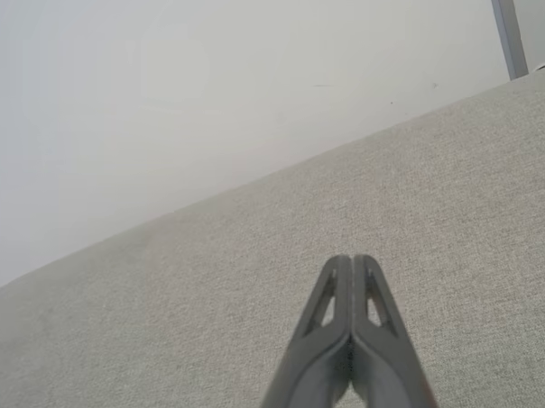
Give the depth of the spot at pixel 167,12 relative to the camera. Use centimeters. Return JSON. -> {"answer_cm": 60.5}
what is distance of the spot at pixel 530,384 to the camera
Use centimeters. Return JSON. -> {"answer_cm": 17.7}
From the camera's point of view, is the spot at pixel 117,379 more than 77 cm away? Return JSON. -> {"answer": false}
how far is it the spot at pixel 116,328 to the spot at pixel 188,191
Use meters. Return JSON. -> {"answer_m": 0.347}
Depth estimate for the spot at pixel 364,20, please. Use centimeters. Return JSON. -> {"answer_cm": 57.2}
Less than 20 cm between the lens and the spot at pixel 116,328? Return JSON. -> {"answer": false}
